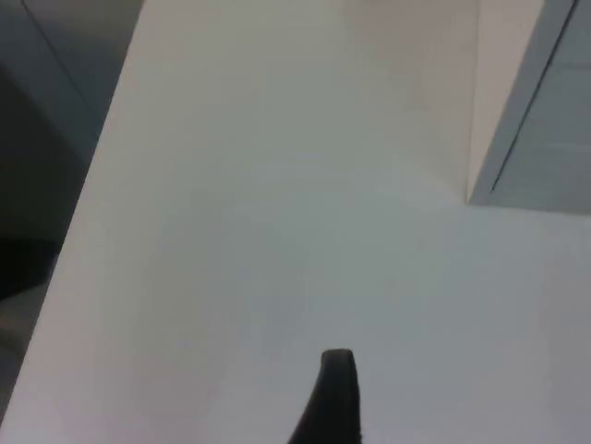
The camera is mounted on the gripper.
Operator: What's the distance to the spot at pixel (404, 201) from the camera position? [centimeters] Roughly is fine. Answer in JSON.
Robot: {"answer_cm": 54}
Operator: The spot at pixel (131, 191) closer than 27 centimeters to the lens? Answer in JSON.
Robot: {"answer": false}
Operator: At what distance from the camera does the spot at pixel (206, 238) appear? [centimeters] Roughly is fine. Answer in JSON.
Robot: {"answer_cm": 54}
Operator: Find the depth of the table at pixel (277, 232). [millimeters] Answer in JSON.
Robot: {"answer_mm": 533}
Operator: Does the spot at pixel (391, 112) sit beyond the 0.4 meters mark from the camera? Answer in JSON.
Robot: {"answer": true}
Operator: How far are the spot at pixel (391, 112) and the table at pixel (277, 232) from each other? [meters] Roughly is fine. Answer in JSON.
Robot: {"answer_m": 0.18}
